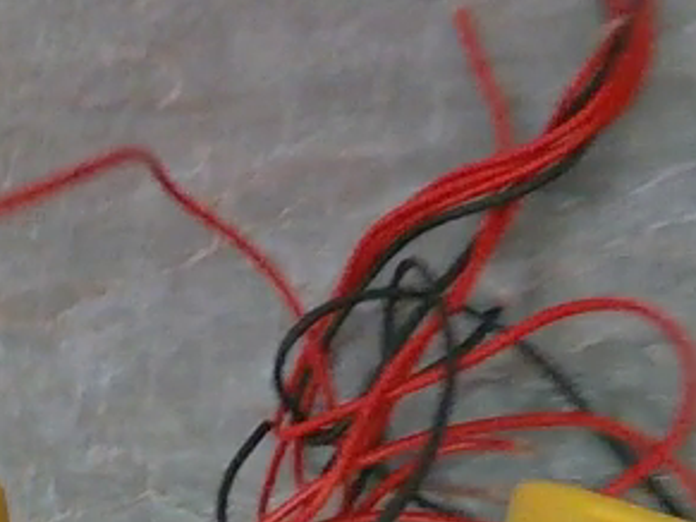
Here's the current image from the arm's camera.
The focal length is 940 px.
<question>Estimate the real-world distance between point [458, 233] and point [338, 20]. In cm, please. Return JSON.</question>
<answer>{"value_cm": 9}</answer>
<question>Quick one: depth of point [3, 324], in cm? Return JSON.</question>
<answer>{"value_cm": 38}</answer>
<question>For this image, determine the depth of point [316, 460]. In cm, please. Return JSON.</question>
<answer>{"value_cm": 29}</answer>
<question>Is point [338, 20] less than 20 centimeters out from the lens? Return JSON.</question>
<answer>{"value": false}</answer>
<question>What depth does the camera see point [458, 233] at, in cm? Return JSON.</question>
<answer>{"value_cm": 29}</answer>
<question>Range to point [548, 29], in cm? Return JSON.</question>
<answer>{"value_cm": 29}</answer>
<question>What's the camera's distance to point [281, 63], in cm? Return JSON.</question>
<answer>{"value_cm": 34}</answer>
